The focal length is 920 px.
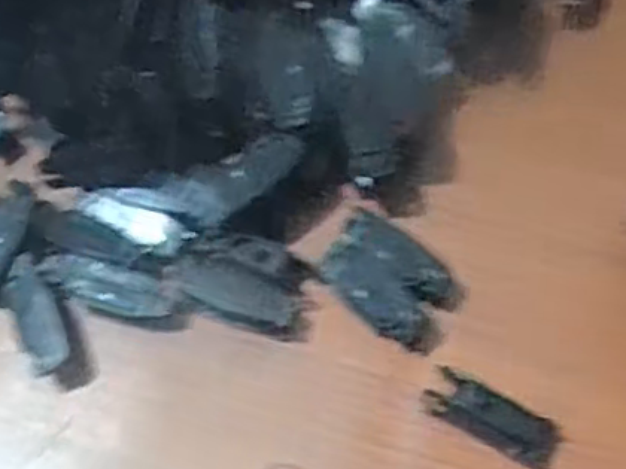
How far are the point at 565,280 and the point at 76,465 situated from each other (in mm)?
205

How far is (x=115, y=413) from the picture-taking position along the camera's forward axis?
352 mm

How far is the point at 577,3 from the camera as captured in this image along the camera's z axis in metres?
0.435

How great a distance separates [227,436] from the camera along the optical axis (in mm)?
349

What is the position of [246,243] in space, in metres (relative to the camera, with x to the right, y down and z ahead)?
(-0.026, 0.003, 0.362)

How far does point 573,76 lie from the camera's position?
0.427m

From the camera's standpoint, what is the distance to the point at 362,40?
0.382 meters

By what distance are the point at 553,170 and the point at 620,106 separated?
0.049m

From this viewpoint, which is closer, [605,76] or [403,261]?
[403,261]

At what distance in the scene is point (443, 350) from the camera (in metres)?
0.364

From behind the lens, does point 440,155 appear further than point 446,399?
Yes

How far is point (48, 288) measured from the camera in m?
0.355

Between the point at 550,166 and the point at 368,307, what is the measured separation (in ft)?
0.364

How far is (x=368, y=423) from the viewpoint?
1.149 feet

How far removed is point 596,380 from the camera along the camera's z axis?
36.3 centimetres

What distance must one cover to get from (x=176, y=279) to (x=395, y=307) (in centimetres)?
8.6

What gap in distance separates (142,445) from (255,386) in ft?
0.156

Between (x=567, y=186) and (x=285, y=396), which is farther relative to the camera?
(x=567, y=186)

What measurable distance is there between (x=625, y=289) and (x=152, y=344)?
191 millimetres

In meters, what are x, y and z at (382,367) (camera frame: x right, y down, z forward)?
(0.027, 0.051, 0.362)

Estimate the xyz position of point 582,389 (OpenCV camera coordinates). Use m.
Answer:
(0.104, 0.060, 0.361)
